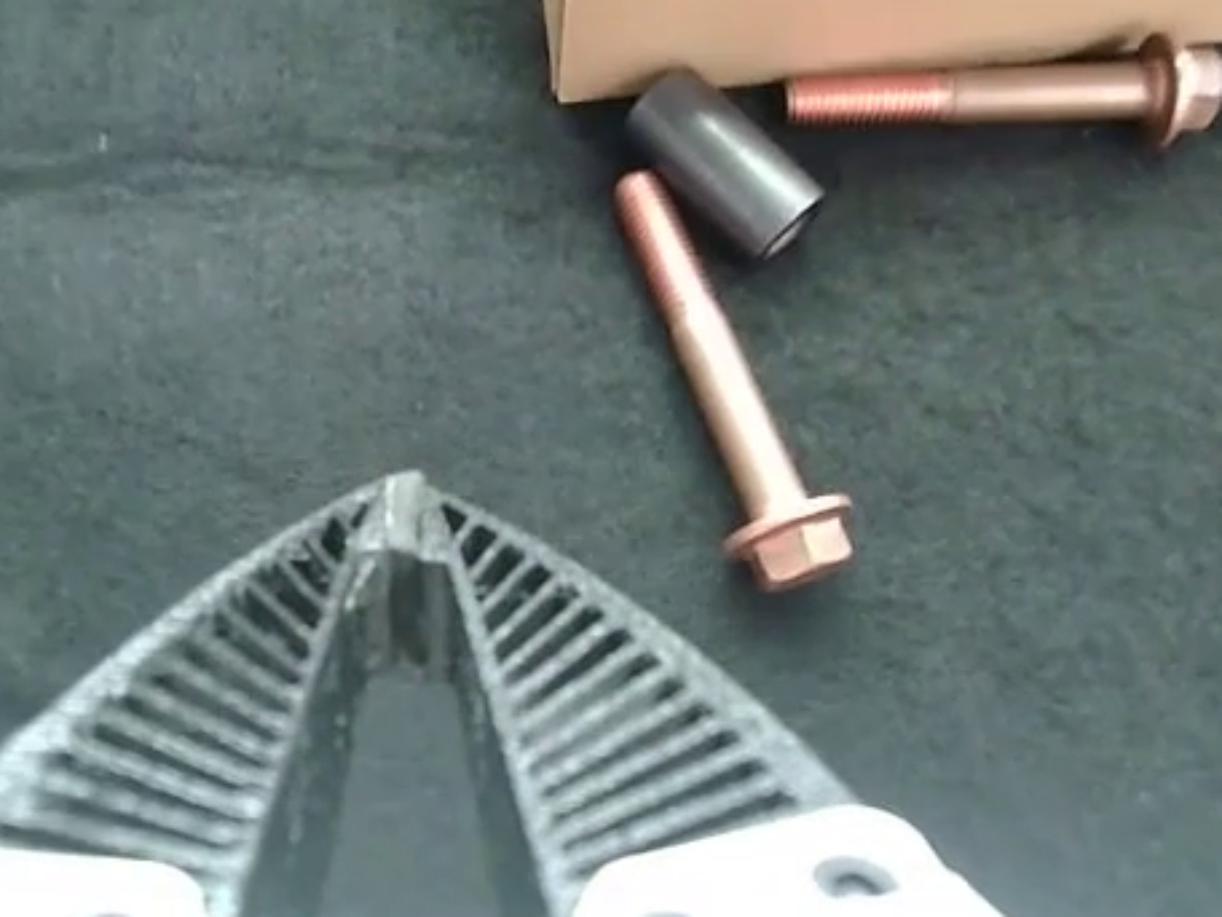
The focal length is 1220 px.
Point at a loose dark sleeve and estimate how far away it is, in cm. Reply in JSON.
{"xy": [730, 164], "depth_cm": 21.7}
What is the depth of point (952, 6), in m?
0.215
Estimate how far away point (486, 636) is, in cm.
10.2
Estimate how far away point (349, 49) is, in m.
0.252
